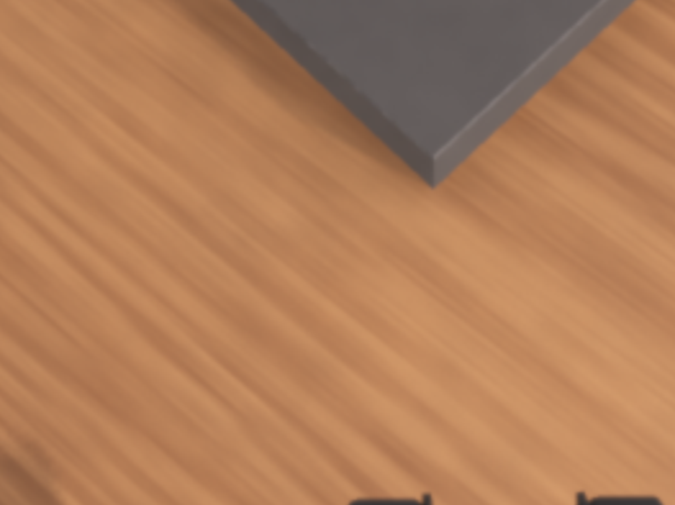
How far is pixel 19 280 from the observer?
1.239ft

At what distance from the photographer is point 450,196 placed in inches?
14.79

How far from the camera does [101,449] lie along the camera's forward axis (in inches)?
14.18

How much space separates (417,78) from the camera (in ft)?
1.183
